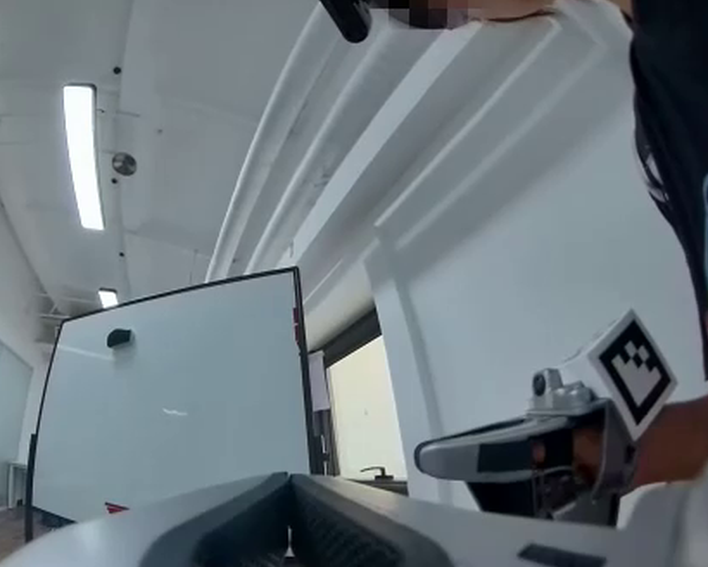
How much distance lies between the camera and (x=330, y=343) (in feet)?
5.195

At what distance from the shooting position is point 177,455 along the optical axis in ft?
1.727

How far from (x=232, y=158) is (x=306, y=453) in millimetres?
2241

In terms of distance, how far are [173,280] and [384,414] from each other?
9.770 ft

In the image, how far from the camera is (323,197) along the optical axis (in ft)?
3.814

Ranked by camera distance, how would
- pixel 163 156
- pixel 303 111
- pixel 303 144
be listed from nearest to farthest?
pixel 303 111, pixel 303 144, pixel 163 156

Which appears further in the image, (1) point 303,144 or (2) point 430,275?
(1) point 303,144

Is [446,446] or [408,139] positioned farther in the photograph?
[408,139]

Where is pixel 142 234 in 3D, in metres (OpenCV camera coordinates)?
(-2.158, -0.641, 2.214)

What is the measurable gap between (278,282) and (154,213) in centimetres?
217.8

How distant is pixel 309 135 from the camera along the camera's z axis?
3.187 feet

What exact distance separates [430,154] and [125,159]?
1920 mm

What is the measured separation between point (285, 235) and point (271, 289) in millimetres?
381

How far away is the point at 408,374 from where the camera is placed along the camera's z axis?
0.758 m

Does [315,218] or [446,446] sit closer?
[446,446]

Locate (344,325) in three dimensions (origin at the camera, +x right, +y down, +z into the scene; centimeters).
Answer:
(-5.0, 23.8, 148.0)

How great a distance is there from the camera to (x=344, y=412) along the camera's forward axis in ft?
4.659

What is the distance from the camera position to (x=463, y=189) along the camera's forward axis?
816mm

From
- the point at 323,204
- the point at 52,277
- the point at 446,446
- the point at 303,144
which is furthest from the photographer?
the point at 52,277

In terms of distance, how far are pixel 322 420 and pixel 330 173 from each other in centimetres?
136.8

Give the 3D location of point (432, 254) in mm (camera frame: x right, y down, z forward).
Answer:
(247, -93, 853)

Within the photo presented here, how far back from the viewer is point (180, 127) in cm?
167.4

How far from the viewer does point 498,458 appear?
141mm
